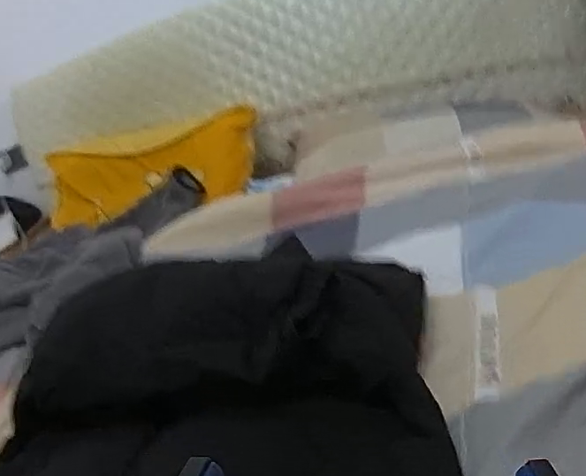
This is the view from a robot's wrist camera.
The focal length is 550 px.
Measure the surface at <384, 146> to the surface at <548, 345>, straight line. Measure in mm.
About 673 millimeters.
How much distance lies between the surface at <9, 226> and the surface at <52, 454>, point to point? Measure in mm.
About 1284 millimeters.
what is distance of the surface at <346, 471> to the camera
Measure in mm.
About 416 millimeters.
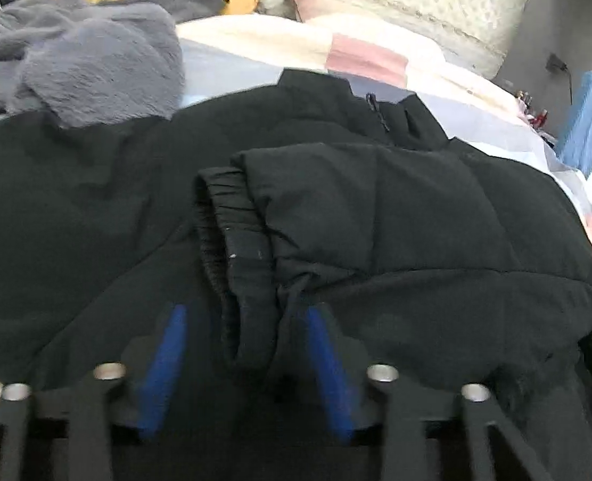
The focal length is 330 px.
Measure the surface at <386, 316> to the surface at <287, 429>, straight line. Measure in mm.
About 71 millimeters.
How much distance lies between the surface at <498, 307> and the surface at <498, 89>, point to point? Measure in mm.
About 912 millimeters.
what is distance of the surface at <498, 89> to the camera
Measure in mm.
About 760 millimeters.
